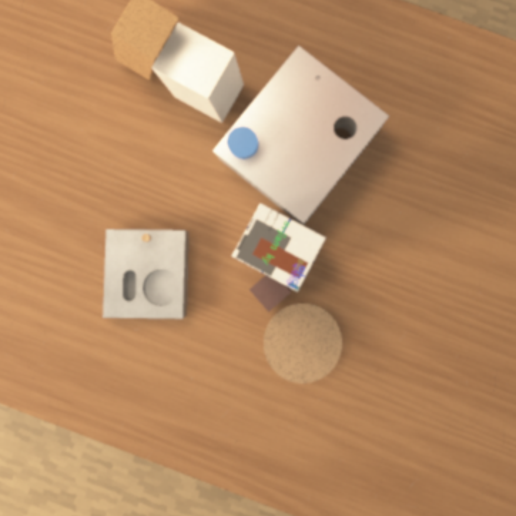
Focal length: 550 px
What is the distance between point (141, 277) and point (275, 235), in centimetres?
24.6 centimetres

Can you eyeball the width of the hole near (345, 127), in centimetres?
2.9 centimetres

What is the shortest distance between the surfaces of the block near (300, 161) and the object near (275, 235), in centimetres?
0.8 centimetres

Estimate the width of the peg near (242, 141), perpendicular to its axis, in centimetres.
3.6 centimetres

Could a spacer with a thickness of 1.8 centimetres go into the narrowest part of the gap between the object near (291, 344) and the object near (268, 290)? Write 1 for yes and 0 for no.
0

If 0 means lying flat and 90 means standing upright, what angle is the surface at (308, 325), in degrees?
0 deg

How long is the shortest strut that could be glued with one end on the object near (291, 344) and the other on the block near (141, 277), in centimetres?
10.3 centimetres

